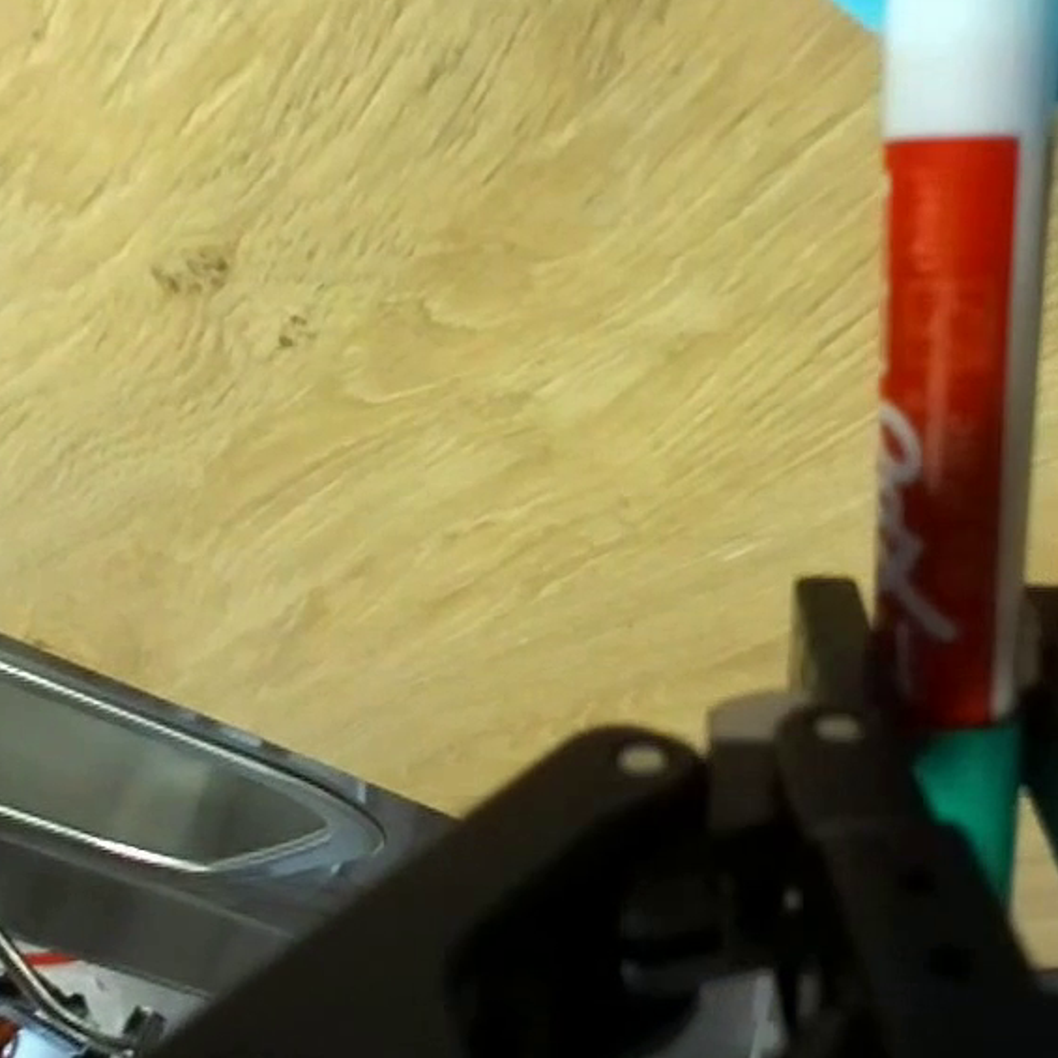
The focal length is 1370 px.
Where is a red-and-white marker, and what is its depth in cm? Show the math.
Position in the image: (974, 10)
Endpoints: (885, 338), (1038, 346)
Apparent size = √((1038 - 885)² + (346 - 338)²) = 153 px
Real size ≈ 1.6 cm
Depth = focal length · real size / apparent size = 1370 · 1.6 / 153 = 14.3 cm
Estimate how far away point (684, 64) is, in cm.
23.4
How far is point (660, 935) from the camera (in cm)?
12.1
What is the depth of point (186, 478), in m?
0.408
